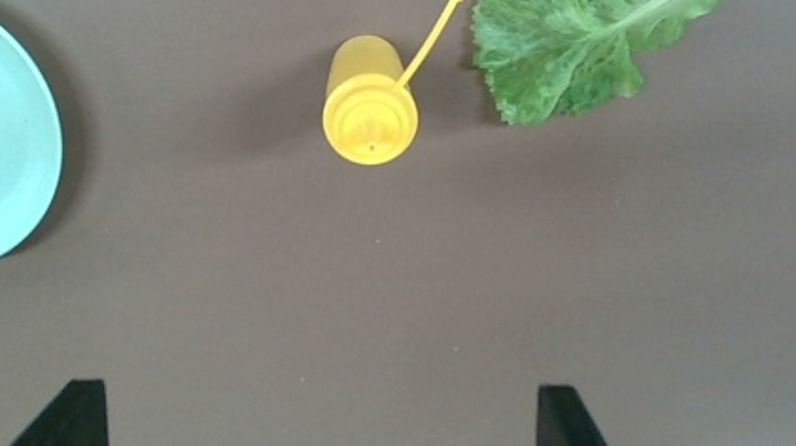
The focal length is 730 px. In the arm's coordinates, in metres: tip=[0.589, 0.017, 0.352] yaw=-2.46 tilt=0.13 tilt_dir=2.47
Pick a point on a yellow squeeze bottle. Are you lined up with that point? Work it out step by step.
Yellow squeeze bottle: pixel (369, 114)
Spot straight below the gripper: (338, 154)
Error right in the image ≈ 0.016 m
Error up in the image ≈ 0.021 m
Image right, in the arm's axes = (cos(yaw), sin(yaw)) = (cos(-2.46), sin(-2.46)) = (-0.777, -0.630)
Image up, in the arm's axes = (-sin(yaw), cos(yaw)) = (0.630, -0.777)
Move = error right × image right + error up × image up = 0.016 × (-0.777, -0.630) + 0.021 × (0.630, -0.777) = (0.001, -0.026) m
Goal = tip + move = (0.589, 0.017) + (0.001, -0.026) = (0.590, -0.009) m
Length of the move = √(0.001² + (-0.026)²) = 0.026 m
Lined up (within 0.02 m)? 0.026 ≥ 0.02, so no
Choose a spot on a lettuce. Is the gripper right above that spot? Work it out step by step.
Lettuce: pixel (558, 29)
Spot straight below the gripper: (338, 154)
Error right in the image ≈ 0.144 m
Error up in the image ≈ 0.047 m
Image right, in the arm's axes = (cos(yaw), sin(yaw)) = (cos(-2.46), sin(-2.46)) = (-0.777, -0.630)
Image up, in the arm's axes = (-sin(yaw), cos(yaw)) = (0.630, -0.777)
Move = error right × image right + error up × image up = 0.144 × (-0.777, -0.630) + 0.047 × (0.630, -0.777) = (-0.082, -0.127) m
Goal = tip + move = (0.589, 0.017) + (-0.082, -0.127) = (0.507, -0.110) m
Length of the move = √((-0.082)² + (-0.127)²) = 0.151 m
Lined up (within 0.02 m)? 0.151 ≥ 0.02, so no
